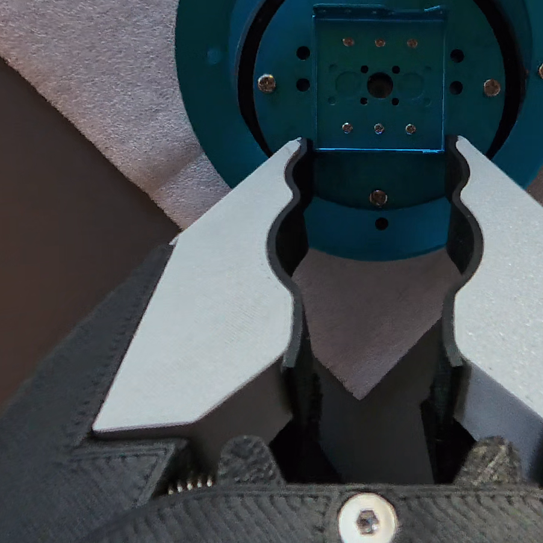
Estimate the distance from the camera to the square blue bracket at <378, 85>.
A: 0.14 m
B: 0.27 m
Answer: A
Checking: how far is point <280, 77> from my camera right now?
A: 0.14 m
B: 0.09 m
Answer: A
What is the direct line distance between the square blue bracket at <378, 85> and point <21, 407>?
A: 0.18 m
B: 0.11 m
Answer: B
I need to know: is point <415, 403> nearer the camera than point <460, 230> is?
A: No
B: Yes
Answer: A
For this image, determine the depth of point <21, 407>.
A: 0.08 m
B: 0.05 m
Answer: A
